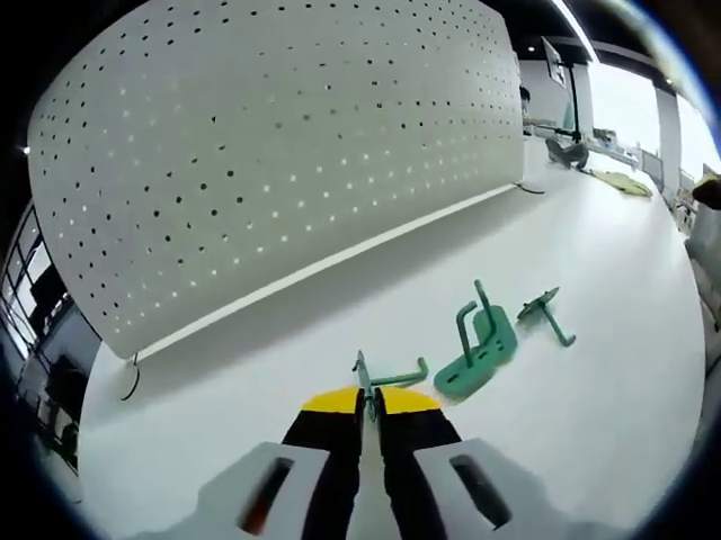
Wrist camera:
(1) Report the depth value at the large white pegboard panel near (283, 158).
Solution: Roughly 7.1 inches.
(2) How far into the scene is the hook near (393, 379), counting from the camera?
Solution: The depth is 5.4 inches.
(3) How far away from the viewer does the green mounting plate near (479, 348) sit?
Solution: 5.4 inches, roughly.
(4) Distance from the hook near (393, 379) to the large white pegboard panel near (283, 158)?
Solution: Around 7.6 inches, point to point.
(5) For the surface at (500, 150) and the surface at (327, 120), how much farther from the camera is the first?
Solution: Just about 5.0 inches.
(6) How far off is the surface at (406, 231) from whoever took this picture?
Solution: That's 11.2 inches.
